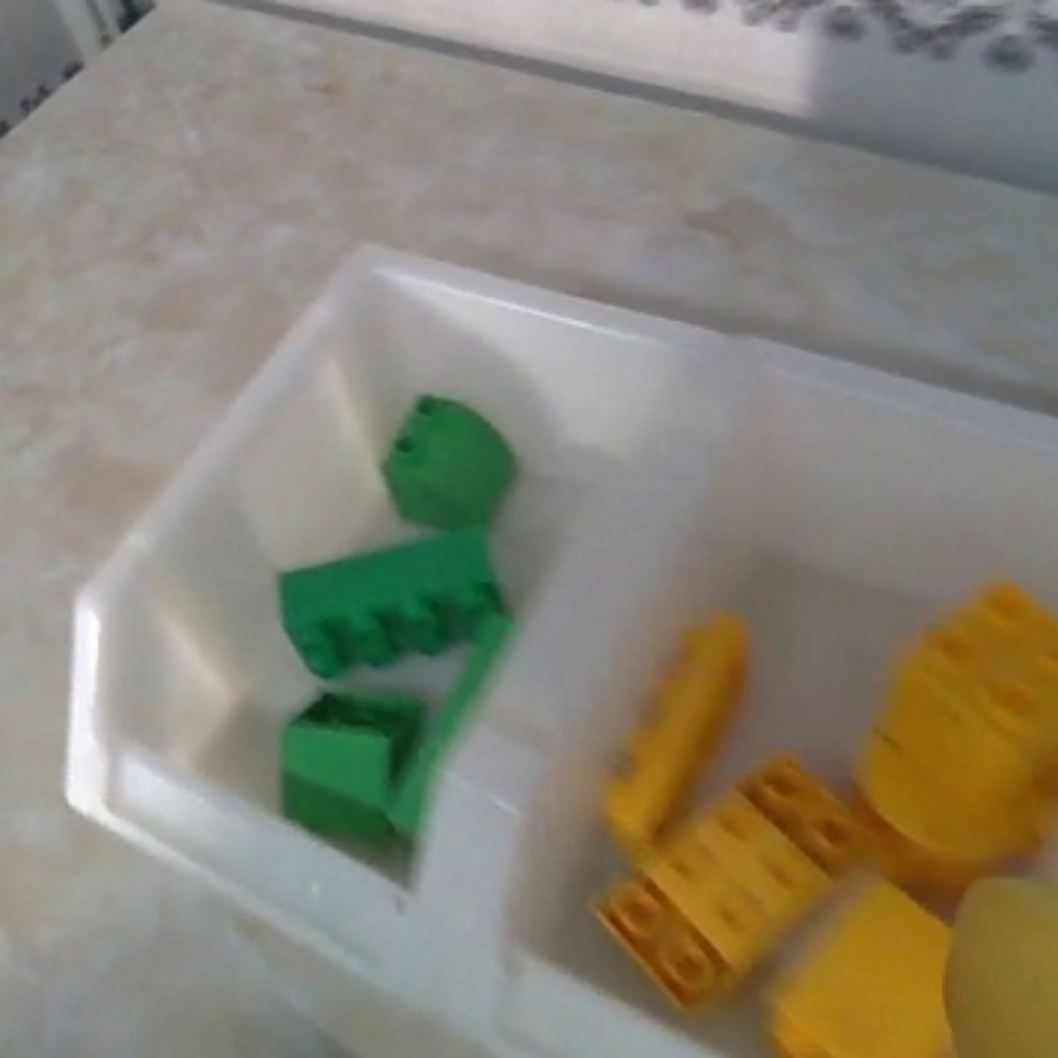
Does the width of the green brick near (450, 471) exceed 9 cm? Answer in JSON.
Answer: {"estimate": false}
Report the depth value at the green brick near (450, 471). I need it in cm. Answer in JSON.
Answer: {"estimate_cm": 36.8}
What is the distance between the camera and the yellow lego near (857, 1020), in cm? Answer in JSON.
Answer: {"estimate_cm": 24.7}
